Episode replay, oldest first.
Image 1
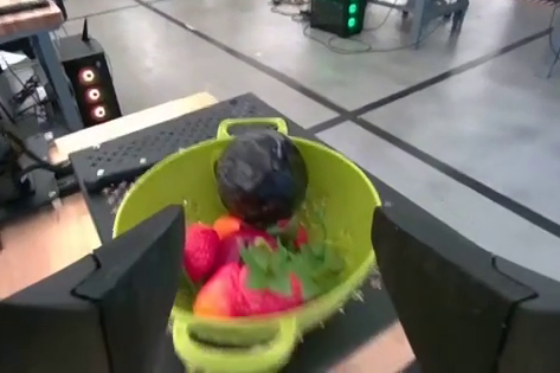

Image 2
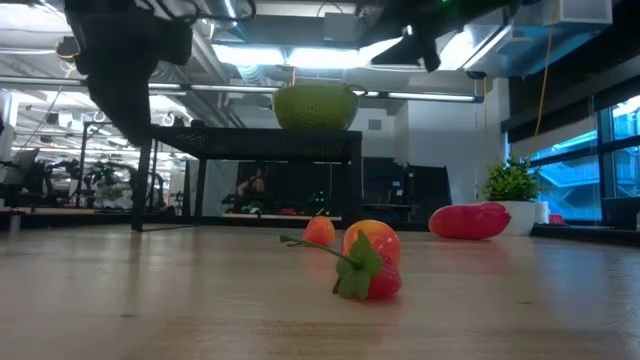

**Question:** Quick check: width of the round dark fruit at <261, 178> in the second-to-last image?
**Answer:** 0.058 metres

